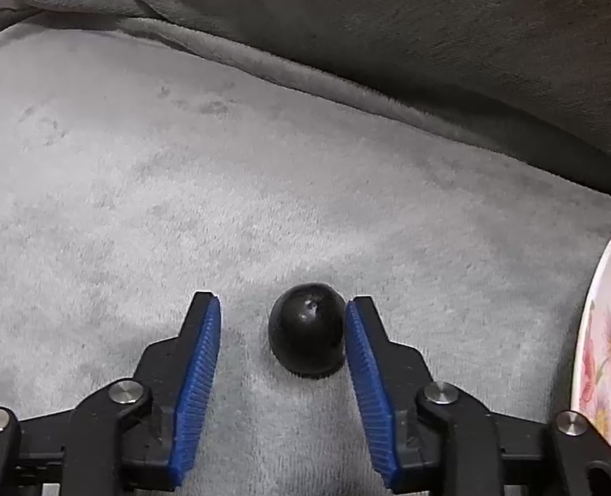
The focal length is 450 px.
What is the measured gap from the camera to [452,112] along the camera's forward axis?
7.66 inches

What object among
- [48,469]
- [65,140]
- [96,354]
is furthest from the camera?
[65,140]

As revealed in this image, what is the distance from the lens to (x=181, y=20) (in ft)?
0.80

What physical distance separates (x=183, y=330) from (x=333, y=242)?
72 millimetres

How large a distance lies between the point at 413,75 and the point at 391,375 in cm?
14.7

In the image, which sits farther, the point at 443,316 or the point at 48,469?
the point at 443,316

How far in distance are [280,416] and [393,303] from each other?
5.1 centimetres

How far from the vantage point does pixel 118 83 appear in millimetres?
226

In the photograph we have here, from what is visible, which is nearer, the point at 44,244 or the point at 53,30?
the point at 44,244

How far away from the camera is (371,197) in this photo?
171 millimetres

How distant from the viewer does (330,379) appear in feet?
0.44

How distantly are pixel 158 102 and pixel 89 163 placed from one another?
1.95 inches

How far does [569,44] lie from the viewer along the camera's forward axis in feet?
0.42

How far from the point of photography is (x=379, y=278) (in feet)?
0.49

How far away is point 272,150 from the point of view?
188 mm

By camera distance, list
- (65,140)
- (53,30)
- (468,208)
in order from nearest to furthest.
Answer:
1. (468,208)
2. (65,140)
3. (53,30)

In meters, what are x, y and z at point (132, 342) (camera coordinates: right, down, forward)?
(-0.058, 0.033, 0.141)

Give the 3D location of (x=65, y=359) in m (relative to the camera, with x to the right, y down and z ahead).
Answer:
(-0.082, 0.041, 0.137)

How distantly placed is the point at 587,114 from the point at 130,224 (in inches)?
7.48

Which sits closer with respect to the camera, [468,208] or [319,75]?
[468,208]

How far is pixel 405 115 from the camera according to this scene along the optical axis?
0.20 meters

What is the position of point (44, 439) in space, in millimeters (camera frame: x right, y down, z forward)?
(-46, 37, 66)

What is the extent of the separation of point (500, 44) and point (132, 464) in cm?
17.3
